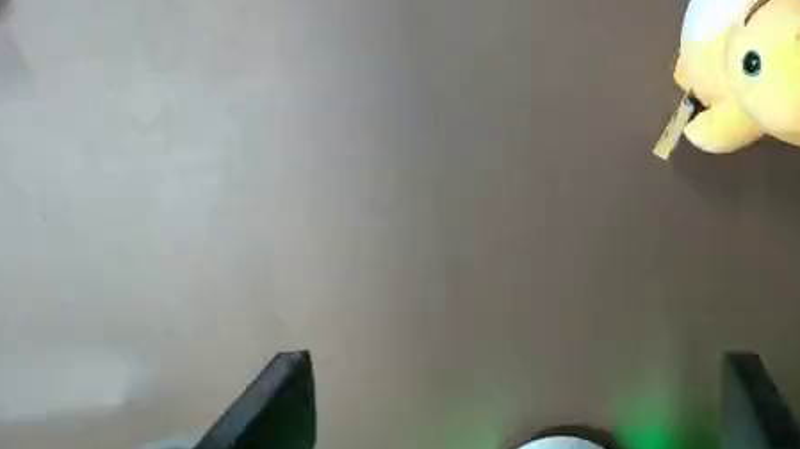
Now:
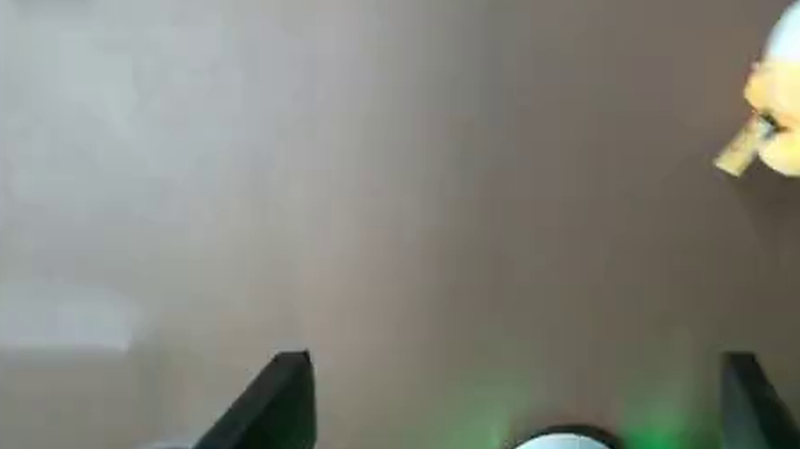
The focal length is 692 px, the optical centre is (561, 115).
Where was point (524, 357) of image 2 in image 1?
[503, 365]
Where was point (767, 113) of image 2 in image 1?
[692, 94]
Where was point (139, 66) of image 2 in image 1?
[91, 131]
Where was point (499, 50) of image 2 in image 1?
[428, 69]
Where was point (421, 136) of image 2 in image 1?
[366, 162]
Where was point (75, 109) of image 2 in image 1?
[37, 180]
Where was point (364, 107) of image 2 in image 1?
[308, 142]
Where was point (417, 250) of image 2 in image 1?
[382, 273]
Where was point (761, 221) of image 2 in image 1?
[713, 202]
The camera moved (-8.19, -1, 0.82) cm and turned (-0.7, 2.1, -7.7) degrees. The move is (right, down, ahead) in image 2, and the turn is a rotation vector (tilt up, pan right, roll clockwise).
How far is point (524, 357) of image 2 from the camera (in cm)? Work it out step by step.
In image 1: (503, 365)
Lens distortion: small
Corrected for the turn = (503, 365) rotated by (0.7, -2.1, 7.7) degrees = (445, 345)
Disparity in x = 445 − 524 = -79 px
Pixels from centre = 445 − 561 = -116 px
Depth = (focal length × move right − pixels from centre × move ahead) ÷ disparity = (692 × (-8.19) − (-116) × 0.82) ÷ (-79) = (-5667.48 − (-95.12)) ÷ (-79) = -5572.36 ÷ (-79) = 70.5 cm
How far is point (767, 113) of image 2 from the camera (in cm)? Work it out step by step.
In image 1: (692, 94)
Lens distortion: small
Corrected for the turn = (692, 94) rotated by (0.7, -2.1, 7.7) degrees = (668, 102)
Disparity in x = 668 − 767 = -99 px
Pixels from centre = 668 − 561 = 107 px
Depth = (focal length × move right − pixels from centre × move ahead) ÷ disparity = (692 × (-8.19) − 107 × 0.82) ÷ (-99) = (-5667.48 − 87.74) ÷ (-99) = -5755.22 ÷ (-99) = 58.1 cm
